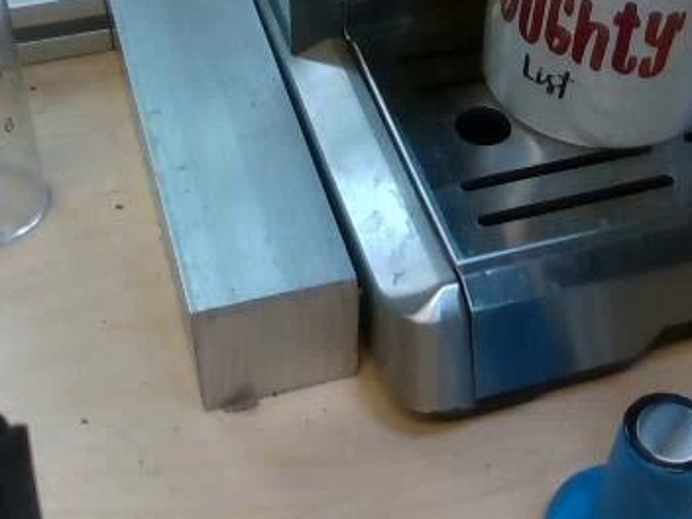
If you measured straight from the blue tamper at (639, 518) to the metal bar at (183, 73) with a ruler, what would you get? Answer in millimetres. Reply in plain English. distance from the blue tamper at (639, 518) to the metal bar at (183, 73) is roughly 215 millimetres
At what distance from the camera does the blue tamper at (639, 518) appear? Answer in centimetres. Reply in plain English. The estimated depth of the blue tamper at (639, 518) from the camera is 31.0 centimetres.
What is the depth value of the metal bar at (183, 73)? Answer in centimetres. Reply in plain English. From the viewpoint of this photo, the metal bar at (183, 73) is 41.6 centimetres away.
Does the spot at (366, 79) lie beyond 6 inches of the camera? yes
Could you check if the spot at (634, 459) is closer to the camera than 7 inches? no
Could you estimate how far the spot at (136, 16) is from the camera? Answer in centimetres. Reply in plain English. The spot at (136, 16) sits 43.7 centimetres from the camera.
